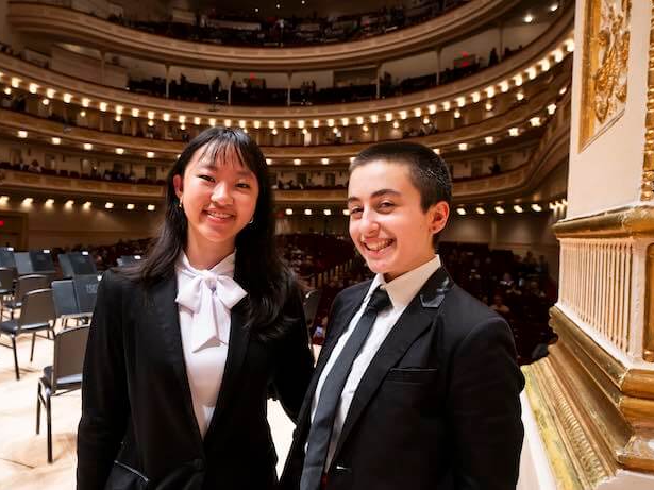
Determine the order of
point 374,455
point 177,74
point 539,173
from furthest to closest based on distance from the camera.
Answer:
point 177,74
point 539,173
point 374,455

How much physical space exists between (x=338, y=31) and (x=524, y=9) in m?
12.3

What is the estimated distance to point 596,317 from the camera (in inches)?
51.0

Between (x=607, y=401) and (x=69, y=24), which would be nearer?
(x=607, y=401)

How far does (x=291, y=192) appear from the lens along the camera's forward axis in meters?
24.2

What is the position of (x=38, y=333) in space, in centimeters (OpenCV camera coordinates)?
(-476, 146, 704)

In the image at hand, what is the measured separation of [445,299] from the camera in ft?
3.58

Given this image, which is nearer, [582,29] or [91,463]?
[91,463]

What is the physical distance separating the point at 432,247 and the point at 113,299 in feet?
3.28

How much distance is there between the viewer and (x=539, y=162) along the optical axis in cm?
1234

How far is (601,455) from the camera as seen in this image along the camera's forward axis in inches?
41.7

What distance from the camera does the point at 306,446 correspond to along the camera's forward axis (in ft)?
3.85

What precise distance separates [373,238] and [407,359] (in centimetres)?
30

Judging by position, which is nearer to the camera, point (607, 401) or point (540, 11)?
point (607, 401)

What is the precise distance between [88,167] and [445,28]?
18.5 m

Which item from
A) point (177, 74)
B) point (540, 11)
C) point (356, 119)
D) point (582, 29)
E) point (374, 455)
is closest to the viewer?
point (374, 455)

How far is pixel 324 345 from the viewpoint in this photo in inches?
52.1

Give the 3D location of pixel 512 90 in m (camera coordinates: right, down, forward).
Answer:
(7.50, -6.26, 18.04)

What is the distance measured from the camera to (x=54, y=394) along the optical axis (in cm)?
328

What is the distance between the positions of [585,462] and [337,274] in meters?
11.6

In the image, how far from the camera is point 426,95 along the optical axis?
67.8 feet

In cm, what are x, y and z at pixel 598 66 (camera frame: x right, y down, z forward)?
(95, -63, 157)

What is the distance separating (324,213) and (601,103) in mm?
24666
